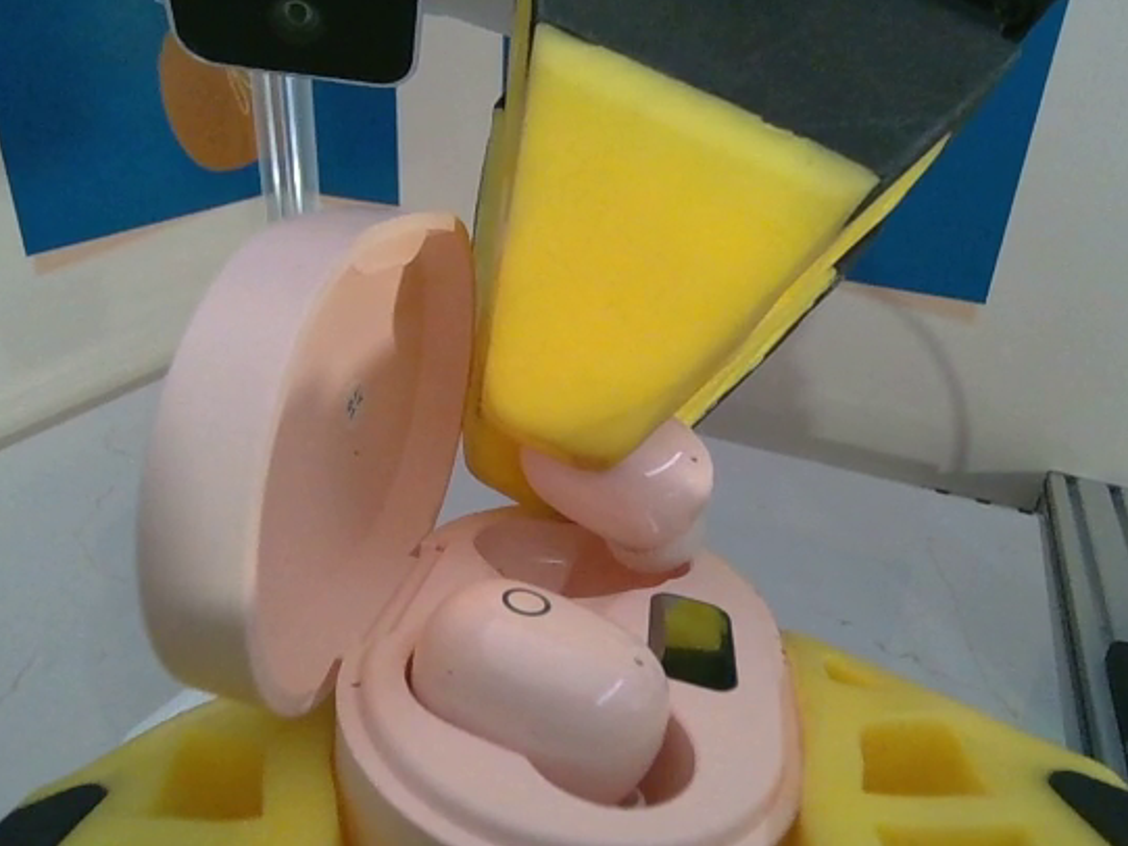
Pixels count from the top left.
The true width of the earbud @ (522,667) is 0.5 in.
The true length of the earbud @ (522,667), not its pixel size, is 0.8 in.
